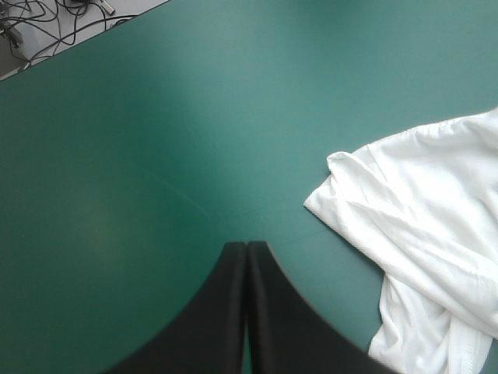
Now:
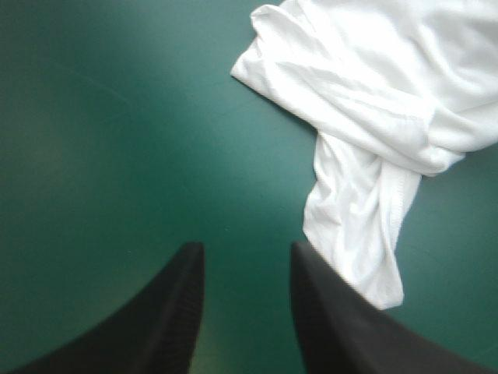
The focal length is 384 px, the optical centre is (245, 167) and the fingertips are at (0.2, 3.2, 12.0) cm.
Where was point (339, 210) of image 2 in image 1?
[405, 361]
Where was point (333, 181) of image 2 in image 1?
[399, 329]
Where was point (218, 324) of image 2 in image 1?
out of view
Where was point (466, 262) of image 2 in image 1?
out of view
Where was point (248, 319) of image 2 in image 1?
out of view
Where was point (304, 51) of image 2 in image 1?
[375, 196]
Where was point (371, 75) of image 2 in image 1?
[441, 230]
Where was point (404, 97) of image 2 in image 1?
[474, 256]
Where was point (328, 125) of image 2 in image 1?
[397, 269]
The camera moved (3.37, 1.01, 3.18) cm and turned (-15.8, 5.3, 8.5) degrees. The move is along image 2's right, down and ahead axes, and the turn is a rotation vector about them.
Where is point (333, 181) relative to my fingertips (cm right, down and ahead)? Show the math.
In image 1: (399, 329)
Lens distortion: small
With the camera's turn undone = (399, 329) rotated by (15.8, -5.3, -8.5) degrees = (363, 193)
Disparity in x = 363 - 333 = 30 px
Pixels from centre = 363 - 245 = 118 px
Depth = (focal length × move right - pixels from centre × move ahead) / disparity = (384 × 3.37 - 118 × 3.18) / 30 = (1294.08 - 375.24) / 30 = 918.84 / 30 = 30.6 cm
Right of the camera = (x - centre x) × depth / focal length = (333 - 245) × 30.6 / 384 = 7.0 cm
Down from the camera = (y - centre y) × depth / focal length = (181 - 167) × 30.6 / 384 = 1.1 cm
From the fingertips = (right, down, depth) - fingertips = (7.0, 1.1, 30.6) - (0.2, 3.2, 12.0) = (6.8, -2.1, 18.6) cm
Between the fingers? no
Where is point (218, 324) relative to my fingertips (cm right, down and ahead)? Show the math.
In image 1: out of view, so can't triangulate
Depth ≈ 32.4 cm
Right of the camera = (x - centre x) × depth / focal length = (218 - 245) × 32.4 / 384 = -2.3 cm
Down from the camera = (y - centre y) × depth / focal length = (324 - 167) × 32.4 / 384 = 13.2 cm
From the fingertips = (right, down, depth) - fingertips = (-2.3, 13.2, 32.4) - (0.2, 3.2, 12.0) = (-2.5, 10.0, 20.4) cm
Between the fingers? no
